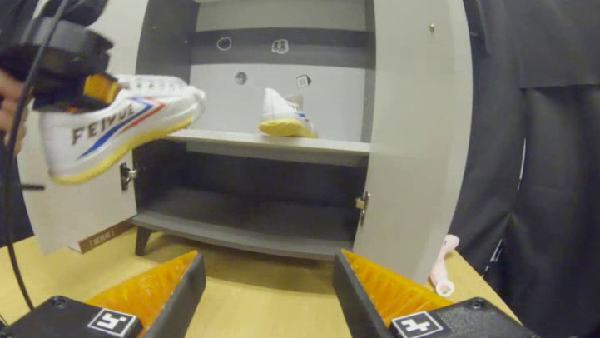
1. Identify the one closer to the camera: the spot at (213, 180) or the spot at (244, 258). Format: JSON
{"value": "spot at (244, 258)"}
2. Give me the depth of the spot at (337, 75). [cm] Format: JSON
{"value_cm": 64.3}
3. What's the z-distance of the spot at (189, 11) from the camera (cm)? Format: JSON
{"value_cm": 57.3}
